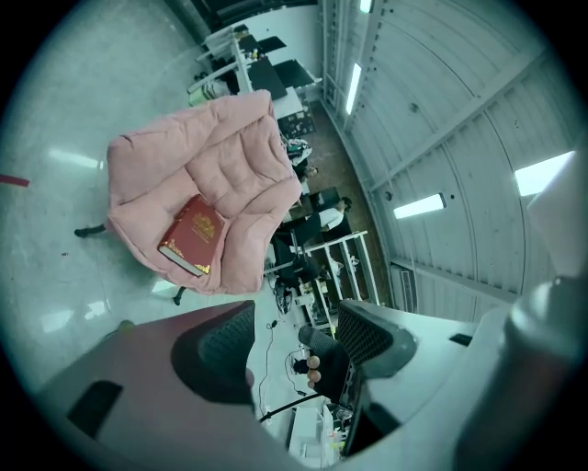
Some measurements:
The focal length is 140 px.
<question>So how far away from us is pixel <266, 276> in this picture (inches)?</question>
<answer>74.0 in</answer>
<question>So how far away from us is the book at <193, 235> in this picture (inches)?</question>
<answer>14.9 in</answer>
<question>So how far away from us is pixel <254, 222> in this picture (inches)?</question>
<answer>24.8 in</answer>
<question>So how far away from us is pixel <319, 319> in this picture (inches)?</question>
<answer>119.1 in</answer>
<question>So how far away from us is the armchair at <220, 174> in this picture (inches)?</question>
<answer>22.4 in</answer>
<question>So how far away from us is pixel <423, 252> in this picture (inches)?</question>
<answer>83.5 in</answer>
